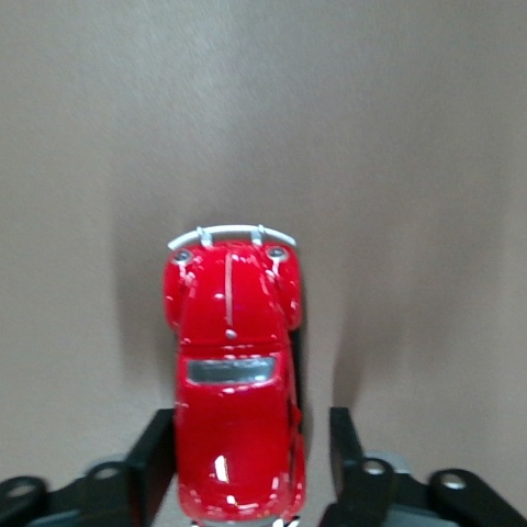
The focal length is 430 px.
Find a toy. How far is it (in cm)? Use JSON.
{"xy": [234, 372], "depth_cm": 12.9}
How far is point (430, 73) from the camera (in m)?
0.15
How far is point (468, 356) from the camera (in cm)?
16.2
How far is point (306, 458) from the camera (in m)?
0.16
